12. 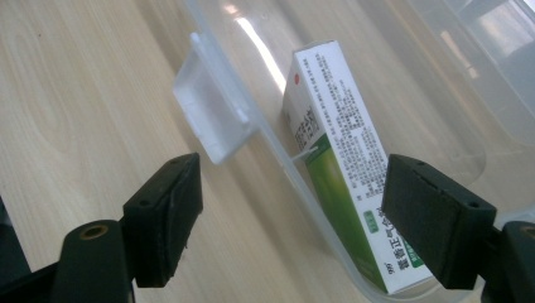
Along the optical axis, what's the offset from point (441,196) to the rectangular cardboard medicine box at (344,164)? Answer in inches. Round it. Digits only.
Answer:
3
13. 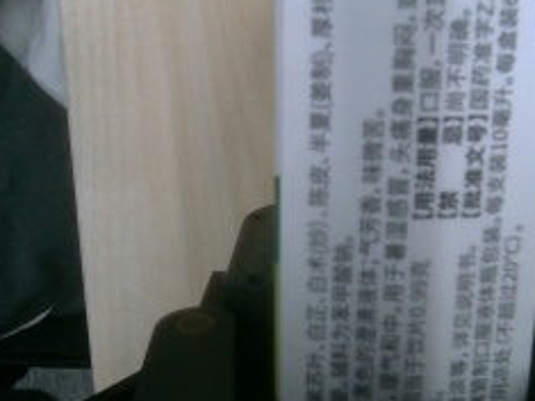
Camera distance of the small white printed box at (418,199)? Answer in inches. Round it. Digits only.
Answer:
2
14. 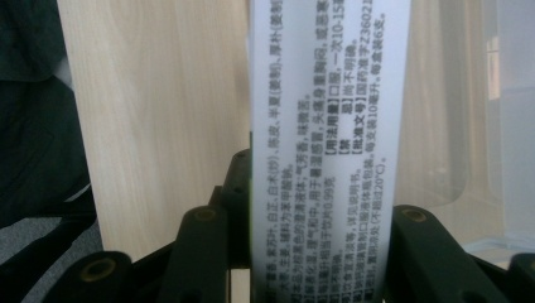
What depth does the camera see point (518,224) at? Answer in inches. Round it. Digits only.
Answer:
12
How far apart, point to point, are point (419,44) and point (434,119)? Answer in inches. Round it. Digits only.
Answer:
3
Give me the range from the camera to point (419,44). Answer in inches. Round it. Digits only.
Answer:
11
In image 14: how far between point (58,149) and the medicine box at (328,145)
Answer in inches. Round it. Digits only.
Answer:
16
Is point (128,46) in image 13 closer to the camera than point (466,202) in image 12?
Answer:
no
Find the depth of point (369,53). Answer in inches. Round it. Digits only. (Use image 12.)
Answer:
10
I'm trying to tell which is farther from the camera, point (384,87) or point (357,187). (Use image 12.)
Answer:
point (384,87)
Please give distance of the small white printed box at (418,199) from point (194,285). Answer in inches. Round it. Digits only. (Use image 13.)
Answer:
5
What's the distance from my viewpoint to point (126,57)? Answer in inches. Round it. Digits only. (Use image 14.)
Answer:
10
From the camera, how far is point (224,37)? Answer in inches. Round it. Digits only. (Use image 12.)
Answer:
10
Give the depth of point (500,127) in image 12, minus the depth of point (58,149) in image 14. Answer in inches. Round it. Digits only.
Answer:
-4
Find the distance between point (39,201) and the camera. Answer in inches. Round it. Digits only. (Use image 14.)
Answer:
15
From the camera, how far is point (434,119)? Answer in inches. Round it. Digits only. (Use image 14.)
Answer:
11
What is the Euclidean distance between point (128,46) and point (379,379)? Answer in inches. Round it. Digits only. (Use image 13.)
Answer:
5
